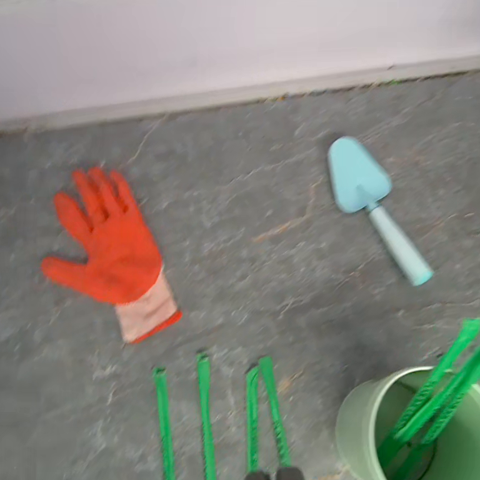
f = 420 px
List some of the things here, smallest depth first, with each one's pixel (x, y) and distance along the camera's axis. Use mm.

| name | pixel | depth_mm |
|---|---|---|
| orange glove | [123, 269] | 515 |
| light blue trowel | [359, 182] | 547 |

